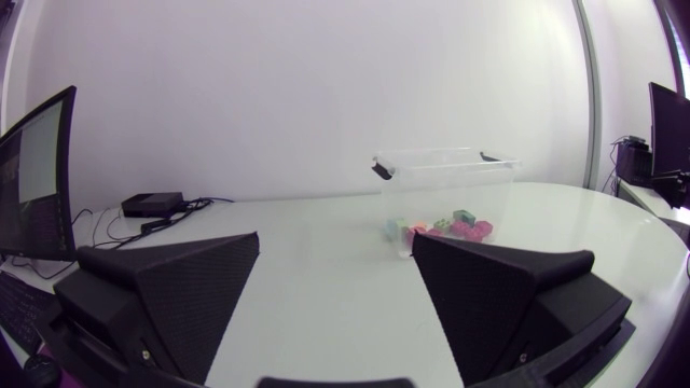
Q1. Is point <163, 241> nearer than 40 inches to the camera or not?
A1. yes

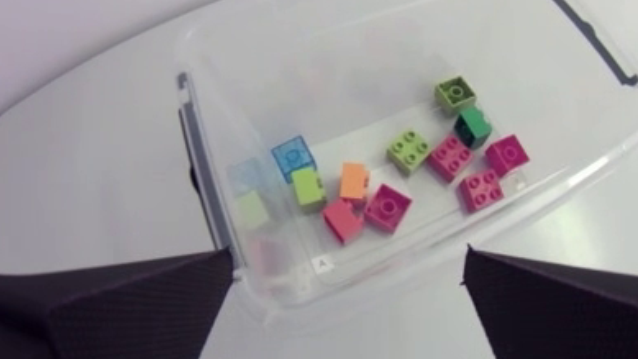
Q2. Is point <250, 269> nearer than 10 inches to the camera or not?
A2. yes

